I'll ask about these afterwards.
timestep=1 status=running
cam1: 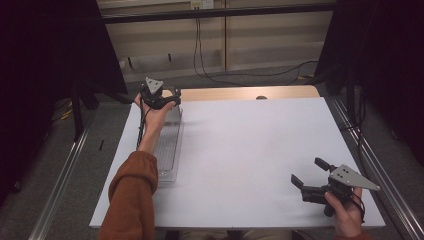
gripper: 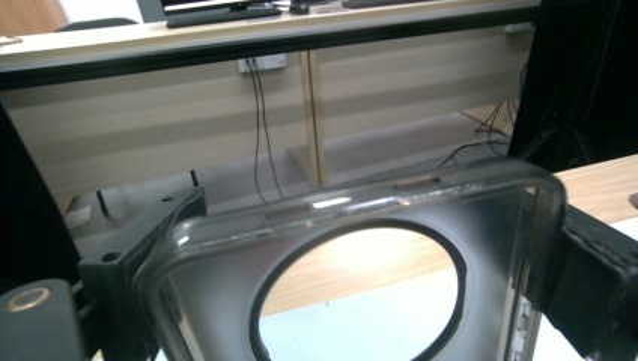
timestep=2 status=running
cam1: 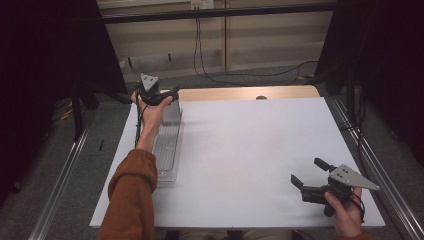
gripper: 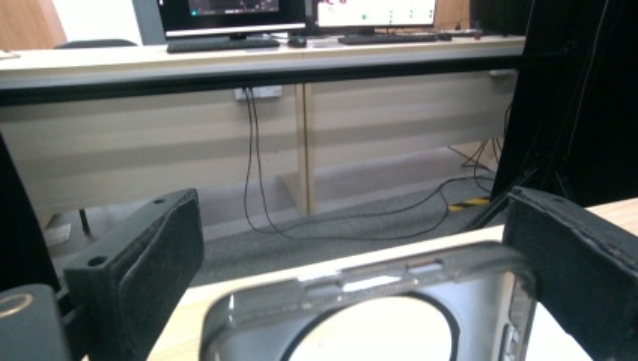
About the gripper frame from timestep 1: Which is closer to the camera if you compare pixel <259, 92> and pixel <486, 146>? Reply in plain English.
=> Pixel <259, 92> is in front.
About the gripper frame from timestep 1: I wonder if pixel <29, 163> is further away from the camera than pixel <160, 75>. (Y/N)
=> N
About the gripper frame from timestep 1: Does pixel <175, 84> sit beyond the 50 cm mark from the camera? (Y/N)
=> Y
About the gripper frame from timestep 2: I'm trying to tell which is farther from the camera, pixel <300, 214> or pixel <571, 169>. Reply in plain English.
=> The more distant is pixel <300, 214>.
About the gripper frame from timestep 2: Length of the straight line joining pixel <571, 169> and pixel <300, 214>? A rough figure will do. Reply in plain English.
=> Estimated: 119 cm.
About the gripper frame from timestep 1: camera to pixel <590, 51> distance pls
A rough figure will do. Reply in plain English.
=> That's 111 cm.
